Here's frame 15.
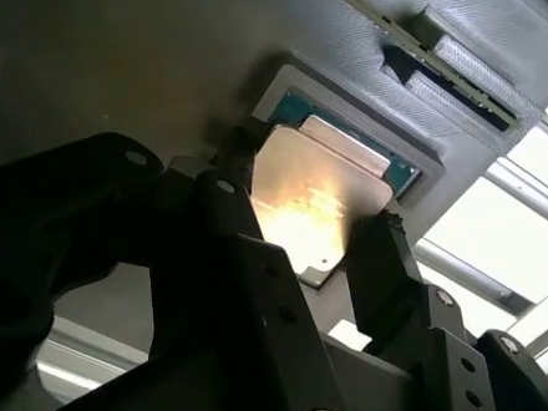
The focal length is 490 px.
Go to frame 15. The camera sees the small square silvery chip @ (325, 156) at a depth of 5.7 in.
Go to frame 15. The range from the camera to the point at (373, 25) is 5.3 in.
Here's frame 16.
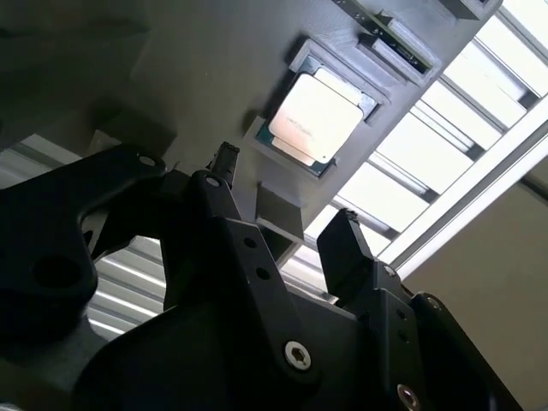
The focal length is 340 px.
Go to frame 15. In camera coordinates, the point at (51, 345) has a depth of 8.2 in.
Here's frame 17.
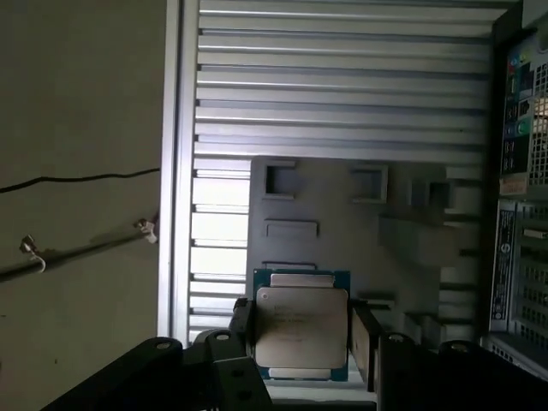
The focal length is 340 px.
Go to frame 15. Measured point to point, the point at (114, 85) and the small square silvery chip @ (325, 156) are 2.6 in apart.
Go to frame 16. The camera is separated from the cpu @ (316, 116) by 7.3 in.
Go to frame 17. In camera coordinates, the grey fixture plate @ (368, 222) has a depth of 14.8 in.
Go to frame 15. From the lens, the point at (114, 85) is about 5.7 in away.
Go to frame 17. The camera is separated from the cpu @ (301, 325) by 6.2 in.
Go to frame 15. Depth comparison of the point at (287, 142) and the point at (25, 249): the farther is the point at (287, 142).
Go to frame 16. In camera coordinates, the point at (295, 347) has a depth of 2.5 in.
